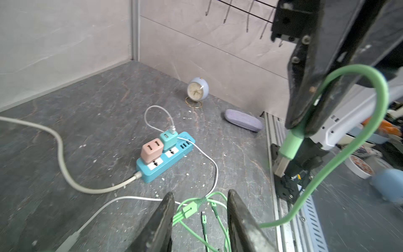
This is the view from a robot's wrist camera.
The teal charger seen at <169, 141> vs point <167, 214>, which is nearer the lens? point <167, 214>
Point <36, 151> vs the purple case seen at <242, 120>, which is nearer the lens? point <36, 151>
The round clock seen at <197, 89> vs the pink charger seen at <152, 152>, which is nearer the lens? the pink charger
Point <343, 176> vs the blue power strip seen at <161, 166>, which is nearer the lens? the blue power strip seen at <161, 166>
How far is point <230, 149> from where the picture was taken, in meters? approx. 0.468 meters
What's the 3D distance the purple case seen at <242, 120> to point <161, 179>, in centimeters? approx. 36.4 centimeters
